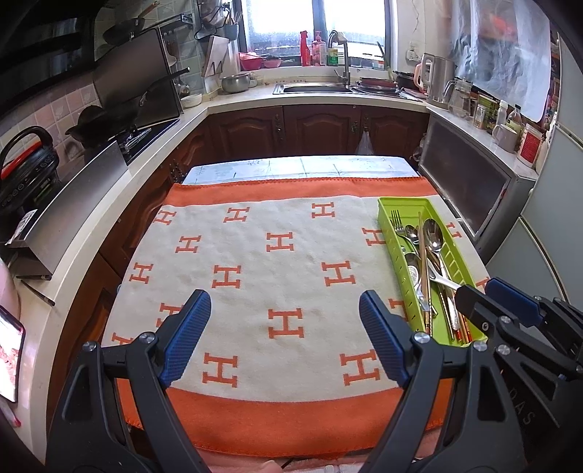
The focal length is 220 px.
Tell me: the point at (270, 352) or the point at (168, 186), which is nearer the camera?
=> The point at (270, 352)
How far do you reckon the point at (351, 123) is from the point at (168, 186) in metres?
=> 0.825 m
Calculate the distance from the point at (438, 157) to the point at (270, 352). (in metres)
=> 1.057 m
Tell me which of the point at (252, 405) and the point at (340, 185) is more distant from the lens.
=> The point at (340, 185)
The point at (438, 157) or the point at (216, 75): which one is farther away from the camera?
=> The point at (216, 75)
